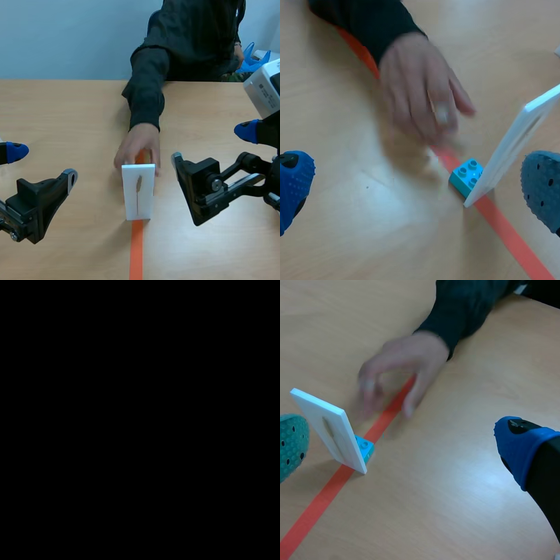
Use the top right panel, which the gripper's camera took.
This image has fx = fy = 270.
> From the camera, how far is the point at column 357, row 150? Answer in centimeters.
30.4 centimeters
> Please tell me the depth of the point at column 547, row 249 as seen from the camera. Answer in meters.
0.270 meters
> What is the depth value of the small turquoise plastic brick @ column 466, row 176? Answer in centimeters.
28.5 centimeters
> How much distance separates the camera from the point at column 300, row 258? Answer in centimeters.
23.0 centimeters
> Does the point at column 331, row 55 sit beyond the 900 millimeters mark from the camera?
no
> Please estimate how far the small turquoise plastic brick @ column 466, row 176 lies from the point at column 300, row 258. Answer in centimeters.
17.9 centimeters
